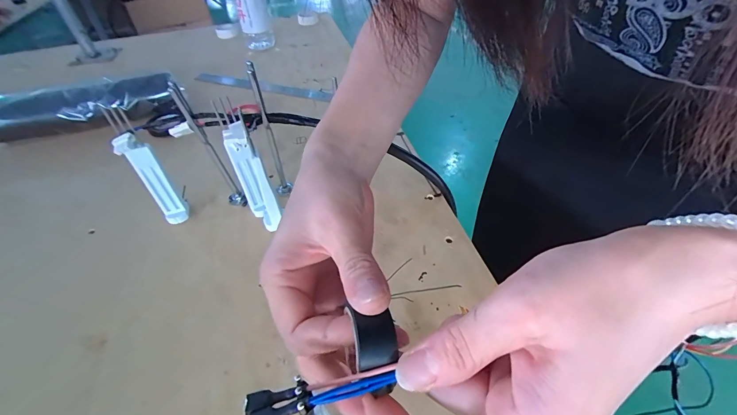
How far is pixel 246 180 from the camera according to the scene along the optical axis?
1.229 feet

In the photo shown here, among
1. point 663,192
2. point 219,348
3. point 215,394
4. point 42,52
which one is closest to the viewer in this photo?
point 215,394

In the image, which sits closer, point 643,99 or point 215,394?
point 215,394

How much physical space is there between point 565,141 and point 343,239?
474mm

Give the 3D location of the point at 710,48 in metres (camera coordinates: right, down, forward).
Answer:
(0.178, -0.082, 0.177)

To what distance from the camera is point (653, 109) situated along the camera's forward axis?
17.79 inches

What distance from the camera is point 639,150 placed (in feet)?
1.534

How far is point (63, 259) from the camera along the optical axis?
0.535 metres

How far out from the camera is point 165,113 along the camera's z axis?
0.584m

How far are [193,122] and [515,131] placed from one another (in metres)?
0.459

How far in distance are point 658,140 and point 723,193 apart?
0.310 feet

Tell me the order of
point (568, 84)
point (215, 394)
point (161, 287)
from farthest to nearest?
point (568, 84), point (161, 287), point (215, 394)

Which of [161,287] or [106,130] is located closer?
[161,287]

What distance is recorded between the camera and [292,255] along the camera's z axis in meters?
0.192

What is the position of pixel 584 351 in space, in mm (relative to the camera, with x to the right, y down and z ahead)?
(72, 48, 114)

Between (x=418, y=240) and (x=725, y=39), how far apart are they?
260 mm

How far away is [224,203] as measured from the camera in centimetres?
42.3

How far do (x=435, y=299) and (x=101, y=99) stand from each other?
0.630 metres

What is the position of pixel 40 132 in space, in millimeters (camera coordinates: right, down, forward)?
(-545, -124, 565)

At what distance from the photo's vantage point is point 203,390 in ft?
0.883

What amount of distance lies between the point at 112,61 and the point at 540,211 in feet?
3.683

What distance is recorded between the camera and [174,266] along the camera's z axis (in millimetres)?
355
